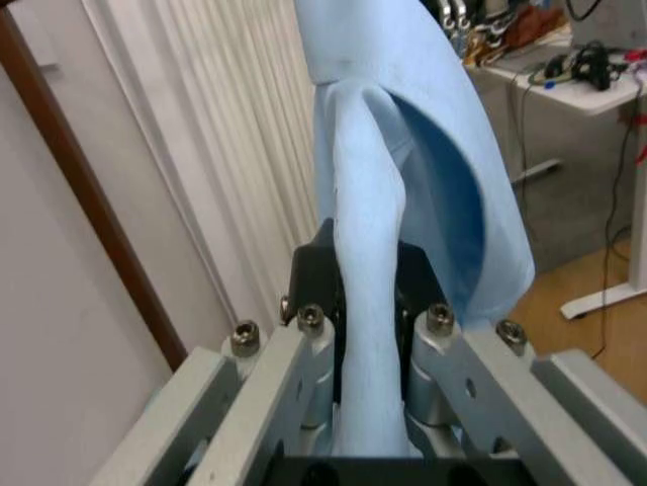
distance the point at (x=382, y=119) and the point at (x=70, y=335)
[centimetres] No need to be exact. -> I get 70 centimetres.
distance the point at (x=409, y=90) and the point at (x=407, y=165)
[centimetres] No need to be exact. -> I get 3 centimetres.
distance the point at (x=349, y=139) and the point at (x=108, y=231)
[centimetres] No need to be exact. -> I get 72 centimetres.
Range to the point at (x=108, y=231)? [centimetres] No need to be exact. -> I'd estimate 68 centimetres.
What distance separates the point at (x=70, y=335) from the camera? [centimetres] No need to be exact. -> Its depth is about 61 centimetres.
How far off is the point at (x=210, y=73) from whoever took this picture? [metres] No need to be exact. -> Estimated at 0.99 metres.
